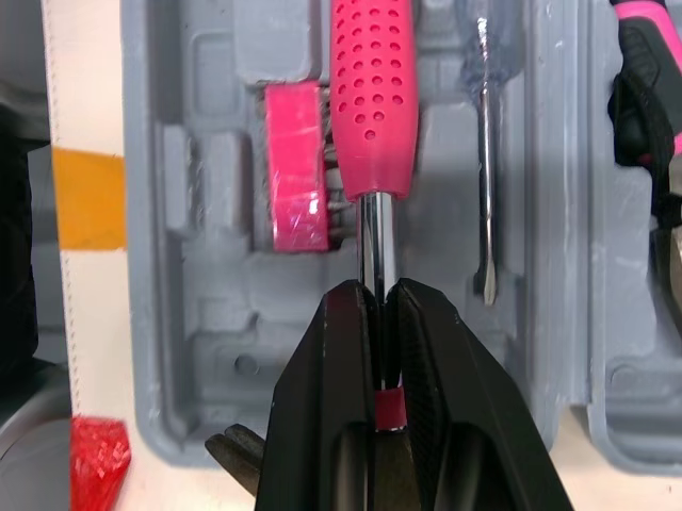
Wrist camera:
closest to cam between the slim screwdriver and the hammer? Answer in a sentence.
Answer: When the slim screwdriver and the hammer are compared by distance to the camera, the closer is the hammer.
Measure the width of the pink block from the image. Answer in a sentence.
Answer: For the pink block, the width is 1.6cm.
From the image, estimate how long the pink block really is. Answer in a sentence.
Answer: From one end to the other, the pink block is roughly 4.7cm.
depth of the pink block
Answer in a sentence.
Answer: The pink block has a depth from the camera of 11.9cm.
